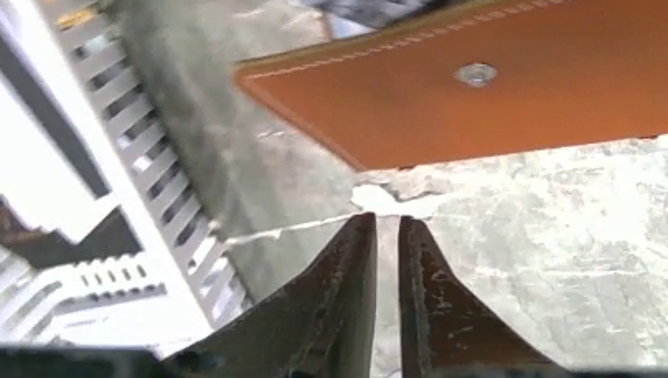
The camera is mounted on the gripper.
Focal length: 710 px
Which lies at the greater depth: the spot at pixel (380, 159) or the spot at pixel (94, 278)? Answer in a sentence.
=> Of the spot at pixel (380, 159) and the spot at pixel (94, 278), the one sitting further away is the spot at pixel (94, 278).
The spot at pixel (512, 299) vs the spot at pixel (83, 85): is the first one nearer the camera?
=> No
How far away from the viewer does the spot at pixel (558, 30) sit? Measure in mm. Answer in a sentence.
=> The depth at the spot at pixel (558, 30) is 142 millimeters.
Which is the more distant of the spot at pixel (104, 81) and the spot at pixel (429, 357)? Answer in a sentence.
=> Of the two, the spot at pixel (104, 81) and the spot at pixel (429, 357), the farther is the spot at pixel (104, 81).
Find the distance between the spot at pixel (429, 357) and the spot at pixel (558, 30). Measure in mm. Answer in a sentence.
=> The actual distance between the spot at pixel (429, 357) and the spot at pixel (558, 30) is close to 90 millimeters.
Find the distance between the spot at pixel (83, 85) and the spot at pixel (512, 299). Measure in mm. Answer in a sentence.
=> A straight line from the spot at pixel (83, 85) to the spot at pixel (512, 299) would be 155 millimeters long.
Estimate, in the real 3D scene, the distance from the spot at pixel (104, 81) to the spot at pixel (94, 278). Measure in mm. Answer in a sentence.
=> The 3D distance between the spot at pixel (104, 81) and the spot at pixel (94, 278) comes to 93 millimeters.
